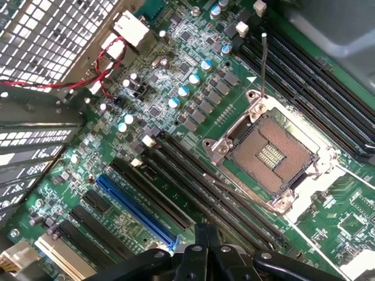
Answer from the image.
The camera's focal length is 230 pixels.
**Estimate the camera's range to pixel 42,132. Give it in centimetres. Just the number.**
16.5

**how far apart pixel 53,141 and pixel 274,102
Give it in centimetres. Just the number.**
18.7

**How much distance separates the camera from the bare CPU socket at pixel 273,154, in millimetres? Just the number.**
199

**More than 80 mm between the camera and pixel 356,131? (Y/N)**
Y

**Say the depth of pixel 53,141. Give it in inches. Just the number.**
7.4

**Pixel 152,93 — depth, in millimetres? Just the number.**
204

